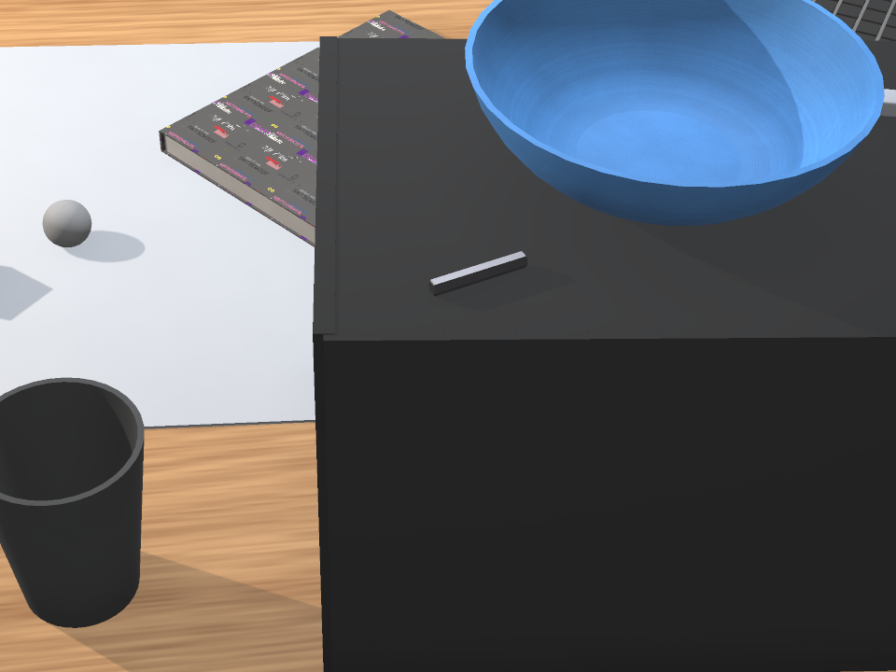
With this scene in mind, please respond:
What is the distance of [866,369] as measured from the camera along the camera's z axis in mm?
606

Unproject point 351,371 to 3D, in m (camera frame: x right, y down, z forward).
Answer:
(-0.037, 0.014, 0.594)

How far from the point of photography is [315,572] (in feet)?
2.558

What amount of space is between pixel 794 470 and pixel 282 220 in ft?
1.451

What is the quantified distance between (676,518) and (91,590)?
0.914ft

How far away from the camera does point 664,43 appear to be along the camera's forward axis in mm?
709

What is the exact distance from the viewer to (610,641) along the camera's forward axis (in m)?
0.718

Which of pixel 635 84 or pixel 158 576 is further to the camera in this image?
pixel 158 576

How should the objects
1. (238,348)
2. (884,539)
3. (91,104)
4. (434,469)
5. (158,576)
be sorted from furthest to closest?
(91,104), (238,348), (158,576), (884,539), (434,469)

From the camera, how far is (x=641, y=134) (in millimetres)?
684

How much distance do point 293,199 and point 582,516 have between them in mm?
392

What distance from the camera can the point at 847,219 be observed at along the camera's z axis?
650 millimetres

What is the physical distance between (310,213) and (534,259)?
0.369m

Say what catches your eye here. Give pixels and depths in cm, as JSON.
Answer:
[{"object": "bowl", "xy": [675, 100], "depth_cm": 70.3}, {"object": "cup", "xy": [84, 532], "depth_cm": 69.3}]

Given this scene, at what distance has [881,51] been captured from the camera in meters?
0.751

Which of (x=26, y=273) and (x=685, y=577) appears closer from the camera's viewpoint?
(x=685, y=577)

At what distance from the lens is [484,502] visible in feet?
2.128

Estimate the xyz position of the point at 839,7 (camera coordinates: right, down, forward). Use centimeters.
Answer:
(30.1, -25.2, 118.2)
